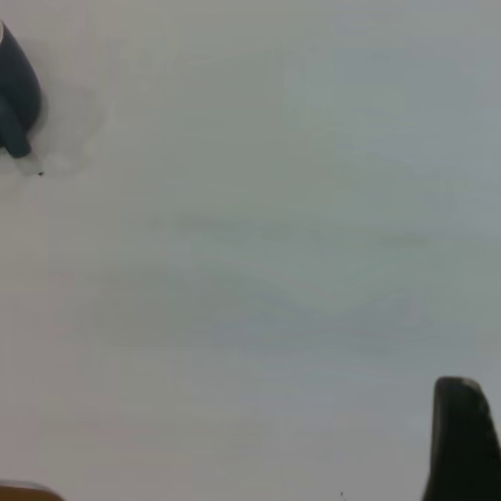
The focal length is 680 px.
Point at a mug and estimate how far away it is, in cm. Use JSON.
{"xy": [7, 83], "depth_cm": 52.3}
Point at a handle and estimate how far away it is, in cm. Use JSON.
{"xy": [0, 113], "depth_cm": 51.4}
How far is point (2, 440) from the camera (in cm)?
44.3
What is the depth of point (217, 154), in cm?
57.0
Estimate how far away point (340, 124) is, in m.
0.594
